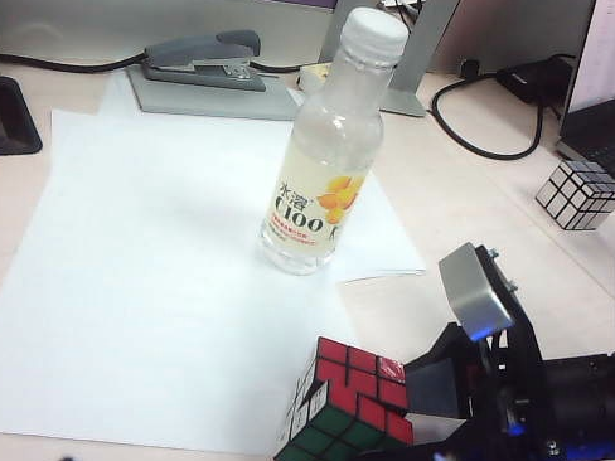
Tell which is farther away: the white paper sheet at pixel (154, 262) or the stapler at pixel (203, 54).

stapler

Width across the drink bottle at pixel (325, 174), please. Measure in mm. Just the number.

62

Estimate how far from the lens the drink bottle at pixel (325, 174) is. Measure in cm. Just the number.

40

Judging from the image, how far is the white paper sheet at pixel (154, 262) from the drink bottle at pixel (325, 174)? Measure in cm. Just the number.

14

